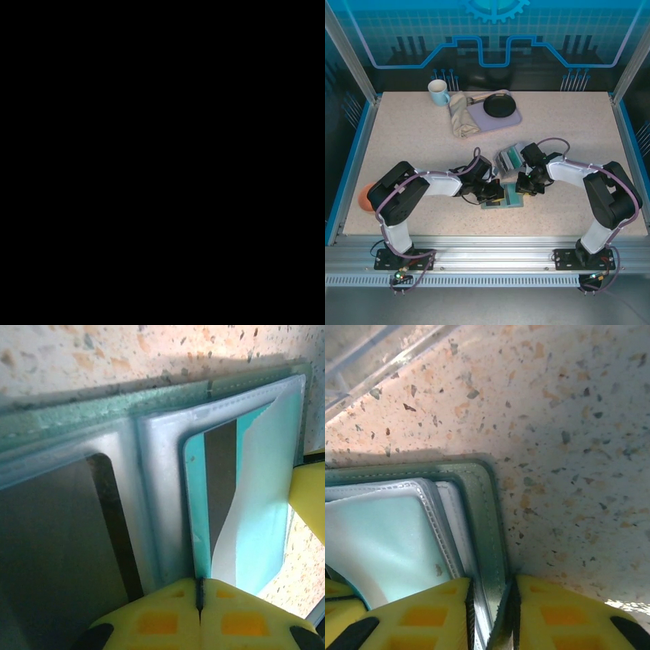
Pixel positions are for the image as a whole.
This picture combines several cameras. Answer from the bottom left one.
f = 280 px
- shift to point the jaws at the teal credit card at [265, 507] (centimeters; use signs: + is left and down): (-2.4, -2.1)
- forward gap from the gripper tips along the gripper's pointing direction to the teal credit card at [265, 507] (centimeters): 2.3
